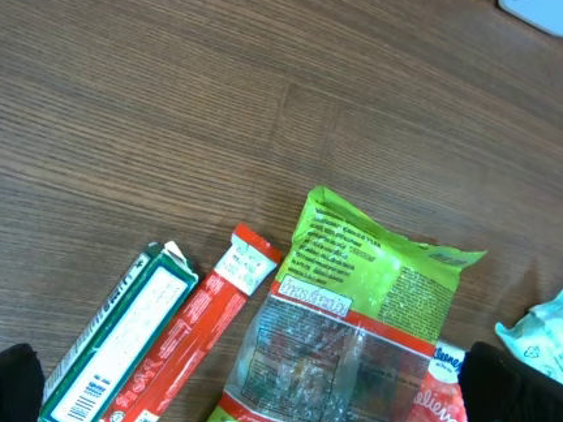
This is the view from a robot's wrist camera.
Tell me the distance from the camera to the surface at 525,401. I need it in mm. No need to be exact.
about 76 millimetres
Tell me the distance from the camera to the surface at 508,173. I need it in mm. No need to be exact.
about 334 millimetres
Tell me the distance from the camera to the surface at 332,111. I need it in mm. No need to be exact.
about 271 millimetres
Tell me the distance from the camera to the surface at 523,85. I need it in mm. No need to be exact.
about 334 millimetres
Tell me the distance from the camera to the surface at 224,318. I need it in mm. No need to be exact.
about 238 millimetres
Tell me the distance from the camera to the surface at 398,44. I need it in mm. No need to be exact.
about 288 millimetres
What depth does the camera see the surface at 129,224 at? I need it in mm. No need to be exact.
about 226 millimetres
